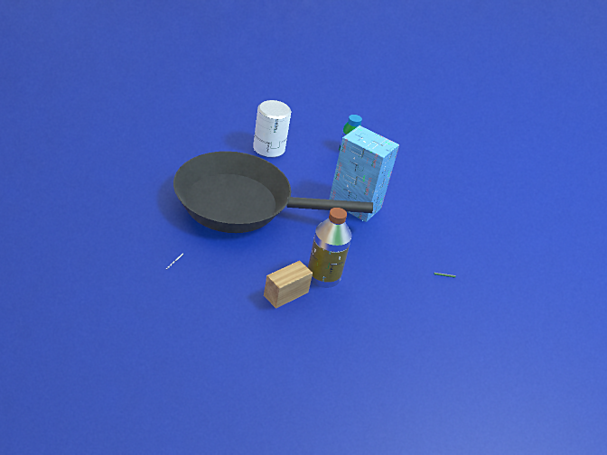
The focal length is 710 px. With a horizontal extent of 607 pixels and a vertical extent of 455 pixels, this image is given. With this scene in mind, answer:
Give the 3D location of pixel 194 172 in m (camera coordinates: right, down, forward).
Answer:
(-0.230, -0.116, 1.488)

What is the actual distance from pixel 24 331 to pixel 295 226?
1.837 ft

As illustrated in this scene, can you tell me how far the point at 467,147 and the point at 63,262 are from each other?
3.304 feet

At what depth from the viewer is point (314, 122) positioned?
5.738ft

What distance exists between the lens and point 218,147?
1607 millimetres

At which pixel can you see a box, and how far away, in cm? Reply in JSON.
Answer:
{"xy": [364, 169], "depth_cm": 141.5}

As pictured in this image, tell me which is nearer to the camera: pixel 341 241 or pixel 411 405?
pixel 411 405

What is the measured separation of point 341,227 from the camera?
124.7 centimetres

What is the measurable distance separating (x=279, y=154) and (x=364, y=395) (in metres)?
0.655

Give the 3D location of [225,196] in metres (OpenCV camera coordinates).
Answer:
(-0.163, -0.065, 1.471)

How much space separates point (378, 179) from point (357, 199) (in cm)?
7.5

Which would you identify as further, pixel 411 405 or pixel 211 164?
pixel 211 164

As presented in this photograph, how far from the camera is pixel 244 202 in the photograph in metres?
1.464

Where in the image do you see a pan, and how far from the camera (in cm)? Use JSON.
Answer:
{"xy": [242, 192], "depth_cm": 148.8}

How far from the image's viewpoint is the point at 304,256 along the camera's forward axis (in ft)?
4.502

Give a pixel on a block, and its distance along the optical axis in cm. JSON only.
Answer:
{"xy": [287, 283], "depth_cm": 123.4}

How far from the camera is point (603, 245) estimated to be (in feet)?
5.060

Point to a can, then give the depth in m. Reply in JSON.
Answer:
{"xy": [271, 128], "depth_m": 1.552}

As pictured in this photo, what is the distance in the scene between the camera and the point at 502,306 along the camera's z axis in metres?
1.350

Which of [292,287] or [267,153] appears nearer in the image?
[292,287]

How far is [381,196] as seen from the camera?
1.484 meters
